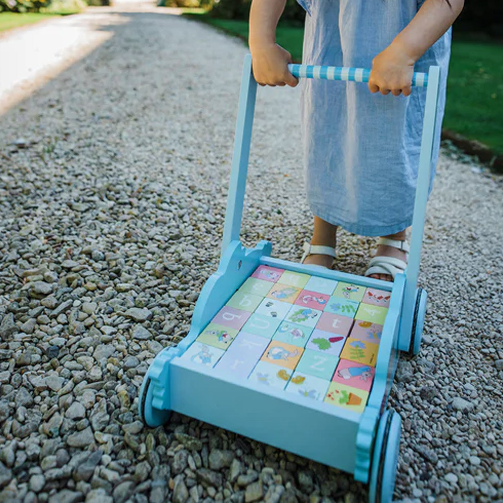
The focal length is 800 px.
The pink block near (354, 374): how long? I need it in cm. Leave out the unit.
5.0
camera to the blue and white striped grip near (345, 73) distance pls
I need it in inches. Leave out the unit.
42.4
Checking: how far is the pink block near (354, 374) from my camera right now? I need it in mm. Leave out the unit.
1020
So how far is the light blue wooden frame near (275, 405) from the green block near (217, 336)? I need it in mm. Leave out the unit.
155
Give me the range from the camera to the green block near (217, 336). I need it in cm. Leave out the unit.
107.8
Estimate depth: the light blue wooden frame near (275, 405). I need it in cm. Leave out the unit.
96.2
